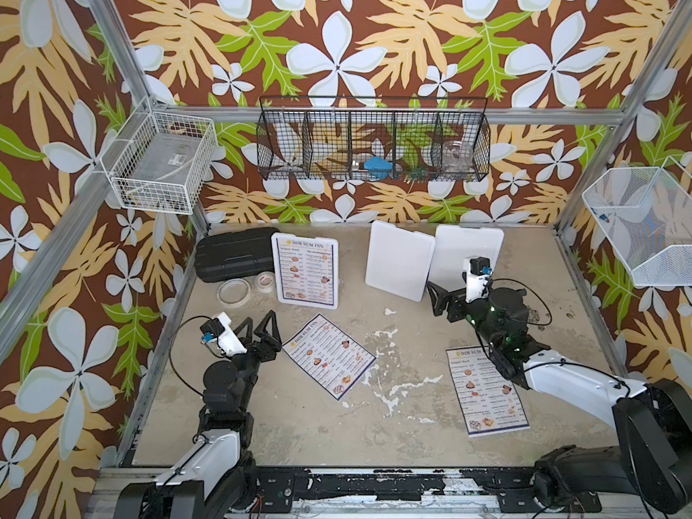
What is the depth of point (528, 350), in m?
0.661
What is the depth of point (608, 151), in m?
1.025
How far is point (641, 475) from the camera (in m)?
0.450
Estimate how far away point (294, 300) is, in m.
1.029
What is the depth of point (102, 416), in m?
0.791
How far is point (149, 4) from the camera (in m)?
0.781
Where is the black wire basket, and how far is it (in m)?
(323, 137), 1.011 m
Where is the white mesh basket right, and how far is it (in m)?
(663, 228), 0.841 m
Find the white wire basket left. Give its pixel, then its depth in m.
(159, 161), 0.863 m
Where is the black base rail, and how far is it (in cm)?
(272, 490), 75.1 cm
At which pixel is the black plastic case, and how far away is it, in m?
(221, 256), 1.068 m
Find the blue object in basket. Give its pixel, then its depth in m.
(378, 167), 0.958 m
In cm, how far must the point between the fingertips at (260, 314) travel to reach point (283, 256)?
18.3
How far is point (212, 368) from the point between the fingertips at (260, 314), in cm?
19.5
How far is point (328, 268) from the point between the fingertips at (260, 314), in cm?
21.2
